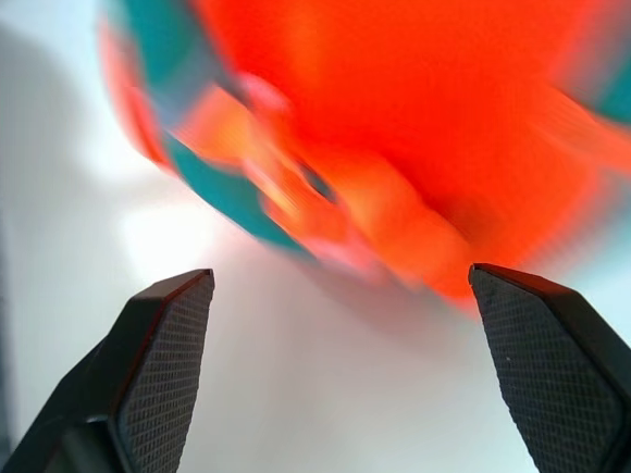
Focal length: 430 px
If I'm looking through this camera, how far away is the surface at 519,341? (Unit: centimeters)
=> 8.1
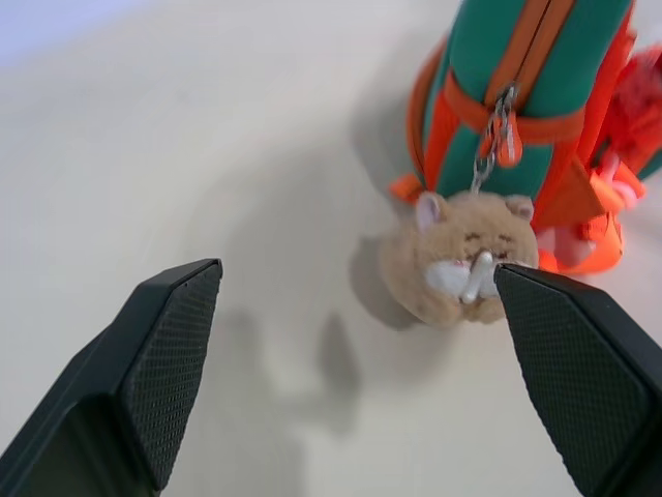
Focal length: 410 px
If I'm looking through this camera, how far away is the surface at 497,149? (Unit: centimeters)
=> 16.5
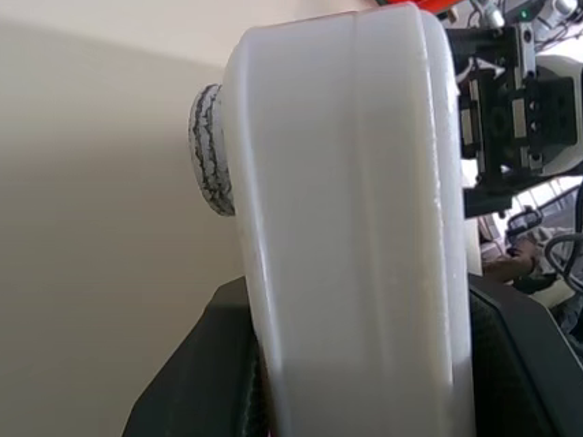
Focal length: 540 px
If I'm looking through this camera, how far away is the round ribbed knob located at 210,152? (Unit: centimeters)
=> 7.8
